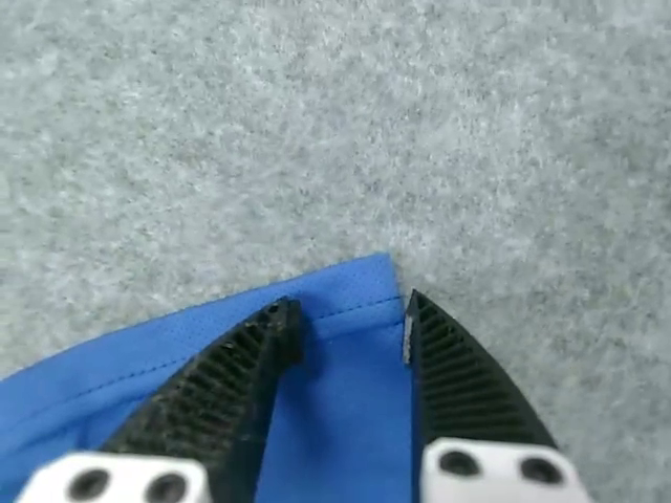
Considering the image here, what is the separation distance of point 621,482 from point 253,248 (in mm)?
109

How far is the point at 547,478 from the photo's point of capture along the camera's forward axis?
74mm

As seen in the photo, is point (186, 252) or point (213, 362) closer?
point (213, 362)

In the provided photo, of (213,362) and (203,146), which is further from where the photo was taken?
(203,146)

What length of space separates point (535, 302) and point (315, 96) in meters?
0.079

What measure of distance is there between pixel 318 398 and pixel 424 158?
6.9 cm

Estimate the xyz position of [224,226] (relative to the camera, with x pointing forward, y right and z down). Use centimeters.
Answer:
(12.8, -2.8, -0.5)

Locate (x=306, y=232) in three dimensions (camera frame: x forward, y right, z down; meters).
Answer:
(0.127, -0.006, -0.004)

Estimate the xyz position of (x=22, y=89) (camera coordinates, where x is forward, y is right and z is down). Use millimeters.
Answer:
(135, -87, -44)

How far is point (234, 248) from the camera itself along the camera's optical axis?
0.128 m

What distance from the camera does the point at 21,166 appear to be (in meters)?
0.133

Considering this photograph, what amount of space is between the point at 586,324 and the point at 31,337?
0.145 m

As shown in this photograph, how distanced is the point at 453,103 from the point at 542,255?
0.152ft

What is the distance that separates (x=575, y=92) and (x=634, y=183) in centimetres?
2.8

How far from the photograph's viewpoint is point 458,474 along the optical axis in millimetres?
76

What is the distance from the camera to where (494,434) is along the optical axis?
0.083m

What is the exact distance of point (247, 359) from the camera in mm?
107

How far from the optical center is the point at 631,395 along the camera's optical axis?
119 mm

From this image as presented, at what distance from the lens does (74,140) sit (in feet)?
0.436

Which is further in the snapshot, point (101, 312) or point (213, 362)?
point (101, 312)

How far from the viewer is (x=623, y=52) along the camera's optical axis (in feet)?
0.415
